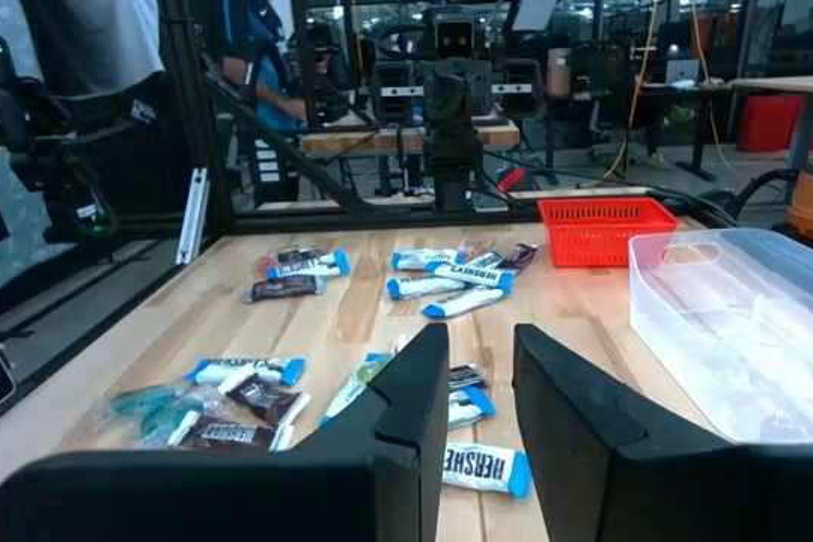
<question>How far must the fingertips go to be at the blue-and-white bar at (x=478, y=470)?
a) 0.303 metres b) 0.637 metres c) 0.439 metres d) 0.209 metres</question>
<answer>d</answer>
